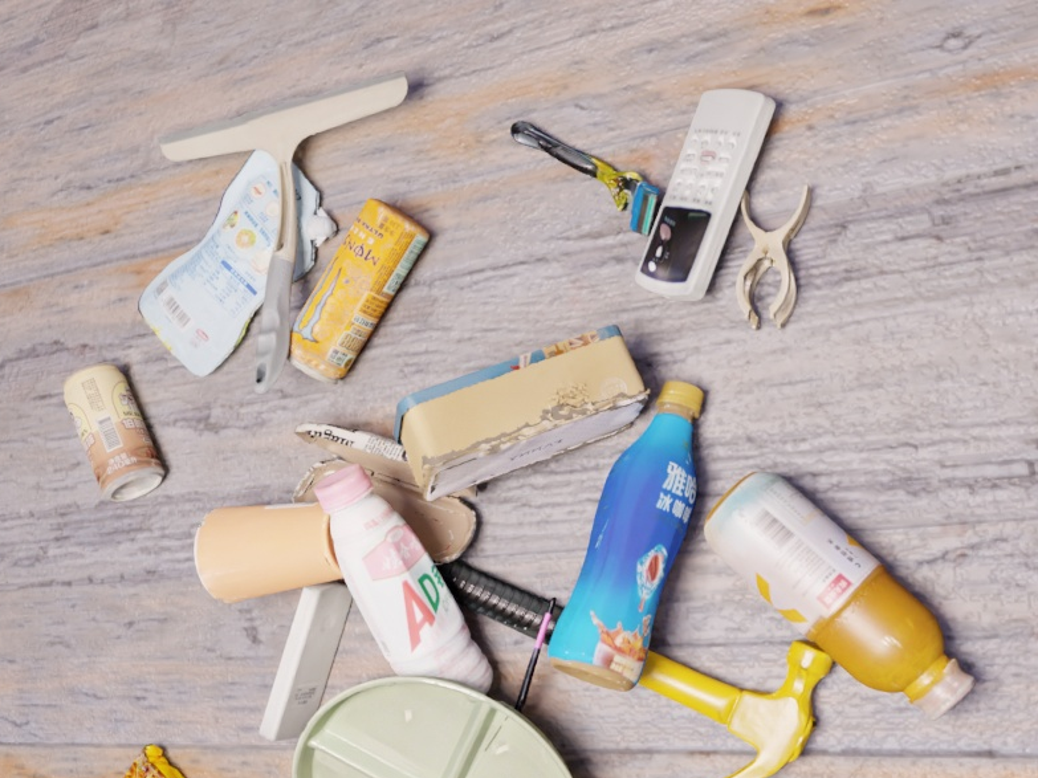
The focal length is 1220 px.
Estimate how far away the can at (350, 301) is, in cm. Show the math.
Endpoints: (401, 212), (302, 372)
Physical size: about 15.2 cm
Size in pixels = sqrt((401 - 302)^2 + (372 - 212)^2) = 188 px
Distance from the camera = focal length * physical size / size in pixels = 1220 * 15.2 / 188 = 98.6 cm
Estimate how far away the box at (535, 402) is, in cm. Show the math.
Endpoints: (404, 452), (637, 369)
Physical size: about 17.5 cm
Size in pixels = sqrt((637 - 404)^2 + (452 - 369)^2) = 247 px
Distance from the camera = focal length * physical size / size in pixels = 1220 * 17.5 / 247 = 86.4 cm
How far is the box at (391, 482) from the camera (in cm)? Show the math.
Endpoints: (296, 434), (478, 514)
Physical size: about 15.5 cm
Size in pixels = sqrt((478 - 296)^2 + (514 - 434)^2) = 199 px
Distance from the camera = focal length * physical size / size in pixels = 1220 * 15.5 / 199 = 95.0 cm
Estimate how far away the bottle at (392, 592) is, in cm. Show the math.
Endpoints: (350, 465), (477, 691)
Physical size: about 19.3 cm
Size in pixels = sqrt((477 - 350)^2 + (691 - 465)^2) = 259 px
Distance from the camera = focal length * physical size / size in pixels = 1220 * 19.3 / 259 = 90.9 cm
